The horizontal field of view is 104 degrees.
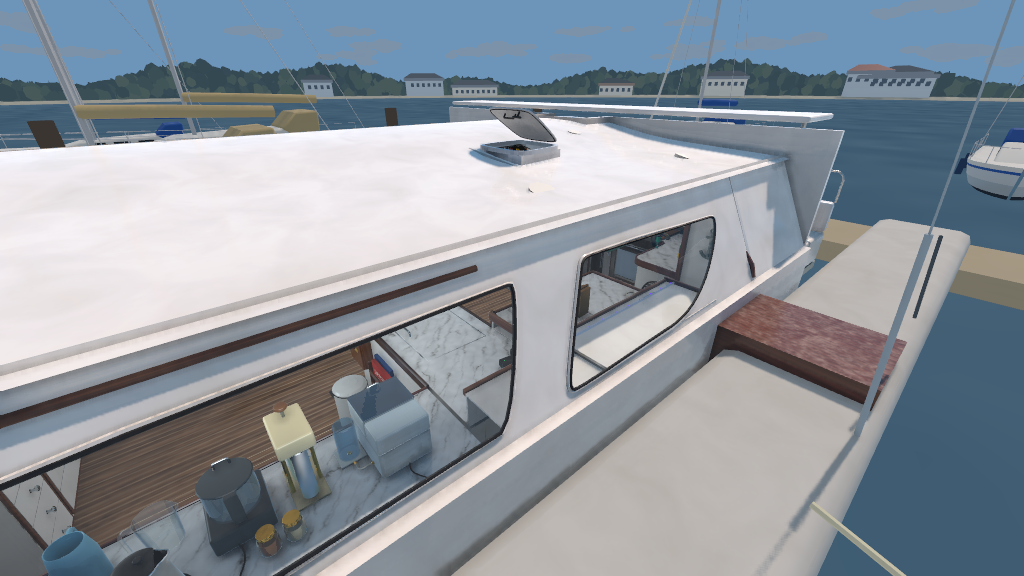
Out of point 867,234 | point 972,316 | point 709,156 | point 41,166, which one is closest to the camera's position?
point 41,166

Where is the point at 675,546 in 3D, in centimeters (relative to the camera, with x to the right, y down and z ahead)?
(60.2, 95.2, 148.6)

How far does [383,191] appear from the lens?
224.4 centimetres

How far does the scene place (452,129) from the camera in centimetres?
378.9

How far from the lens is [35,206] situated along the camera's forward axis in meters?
1.79

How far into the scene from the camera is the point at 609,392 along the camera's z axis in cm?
193.1

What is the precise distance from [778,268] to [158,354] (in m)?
3.72

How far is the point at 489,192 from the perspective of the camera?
228.6 centimetres

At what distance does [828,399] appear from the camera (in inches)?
85.72

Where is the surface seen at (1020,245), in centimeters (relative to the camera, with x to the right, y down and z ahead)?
(1349.0, -112.8, 1070.6)

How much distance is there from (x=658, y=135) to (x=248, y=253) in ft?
13.59

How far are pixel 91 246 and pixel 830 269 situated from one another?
5.01 meters

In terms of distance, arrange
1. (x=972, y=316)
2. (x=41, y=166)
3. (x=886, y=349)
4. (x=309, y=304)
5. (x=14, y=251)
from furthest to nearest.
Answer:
(x=972, y=316), (x=41, y=166), (x=886, y=349), (x=14, y=251), (x=309, y=304)

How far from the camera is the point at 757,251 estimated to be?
308.7 centimetres

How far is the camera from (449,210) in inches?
78.05

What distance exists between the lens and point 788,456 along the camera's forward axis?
1844mm

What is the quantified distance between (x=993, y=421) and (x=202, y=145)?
8976 millimetres

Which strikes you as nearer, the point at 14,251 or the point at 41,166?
the point at 14,251

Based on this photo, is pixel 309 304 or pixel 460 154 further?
pixel 460 154

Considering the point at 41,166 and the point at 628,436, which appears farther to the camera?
the point at 41,166

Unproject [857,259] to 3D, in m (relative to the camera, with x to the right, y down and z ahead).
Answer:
(3.356, -0.277, 3.920)

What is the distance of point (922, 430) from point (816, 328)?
4.22m

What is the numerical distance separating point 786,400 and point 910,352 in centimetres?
119.8
